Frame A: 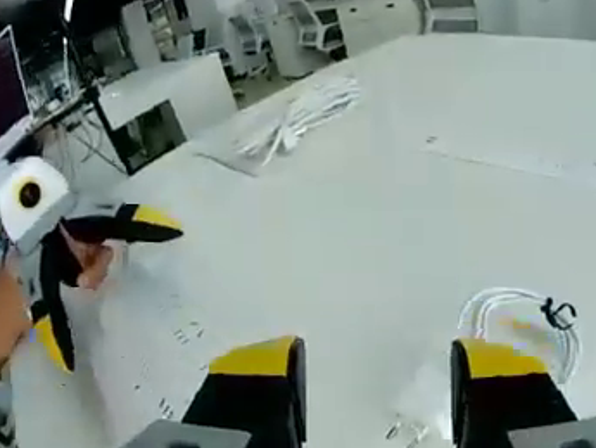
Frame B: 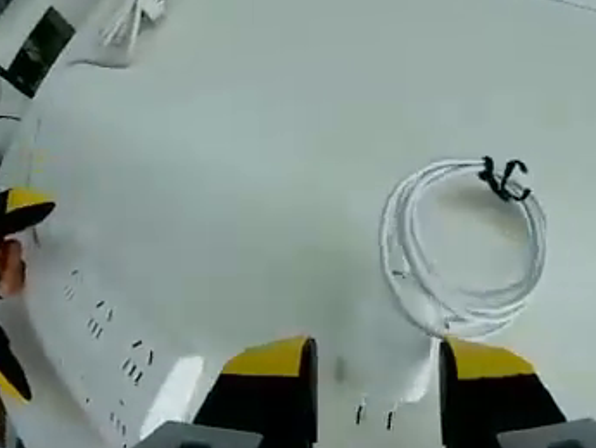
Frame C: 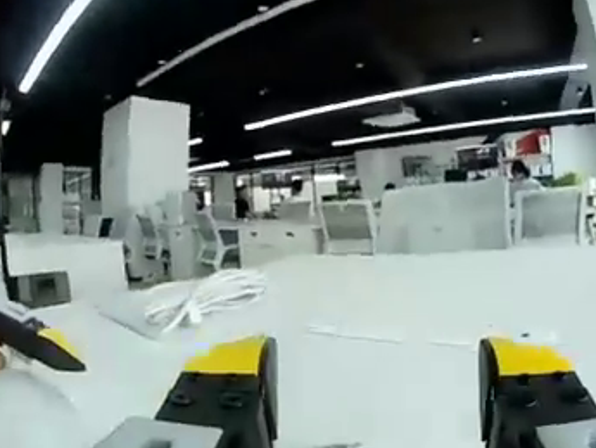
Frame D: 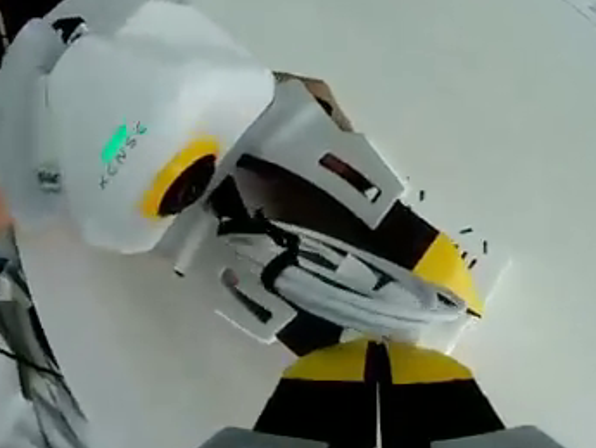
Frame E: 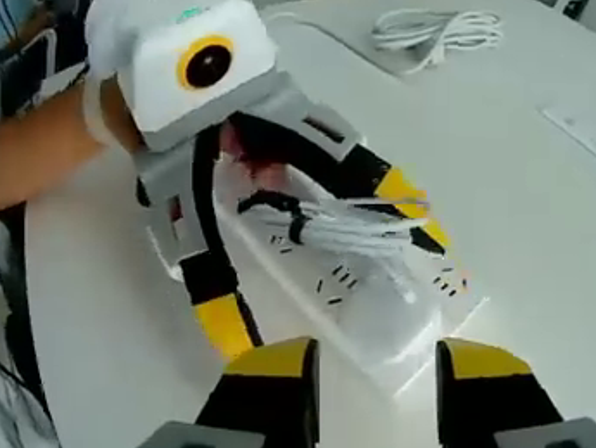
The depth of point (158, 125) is 161 mm.
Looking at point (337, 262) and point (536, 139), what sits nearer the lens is point (337, 262).
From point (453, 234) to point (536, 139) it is 189 mm.
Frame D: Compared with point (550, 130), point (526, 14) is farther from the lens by 35 mm.
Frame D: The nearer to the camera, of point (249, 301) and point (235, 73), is point (235, 73).
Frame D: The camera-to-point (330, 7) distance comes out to 277 mm.
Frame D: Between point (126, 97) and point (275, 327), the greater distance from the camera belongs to point (275, 327).
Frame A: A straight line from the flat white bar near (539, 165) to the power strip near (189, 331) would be 367 mm long.
